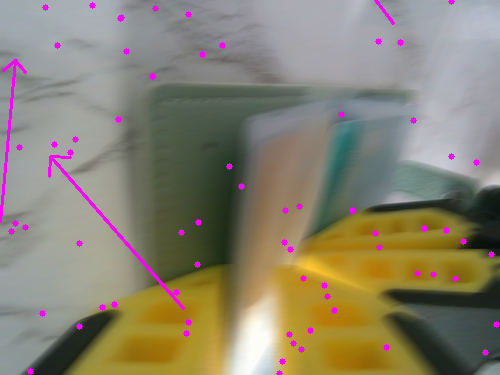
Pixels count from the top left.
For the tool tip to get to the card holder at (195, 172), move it 1 centimetre left, 4 centimetres up and 0 centimetres forward.
